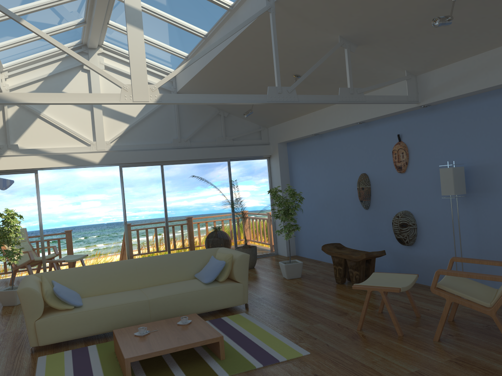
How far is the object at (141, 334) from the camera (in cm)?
384.3
